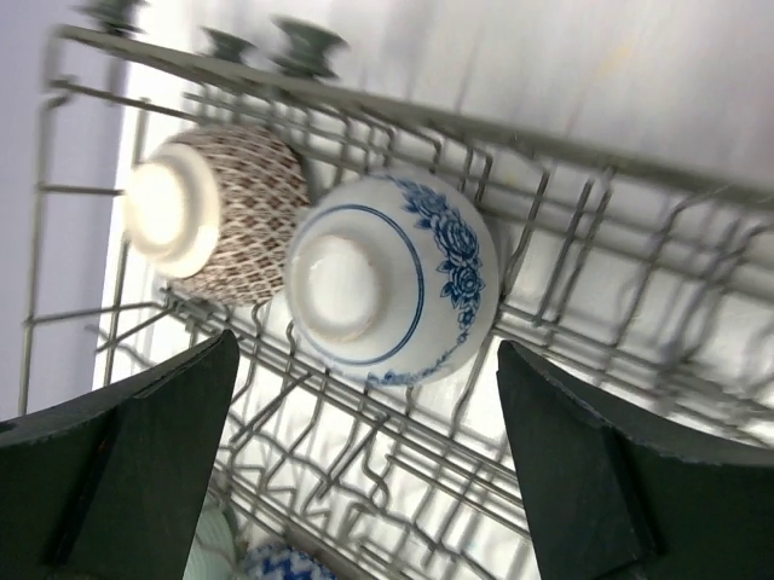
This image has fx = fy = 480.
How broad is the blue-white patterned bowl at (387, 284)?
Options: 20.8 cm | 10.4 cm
10.4 cm
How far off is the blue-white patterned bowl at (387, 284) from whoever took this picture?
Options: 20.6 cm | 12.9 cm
20.6 cm
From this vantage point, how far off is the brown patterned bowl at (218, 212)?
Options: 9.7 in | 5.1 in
9.7 in
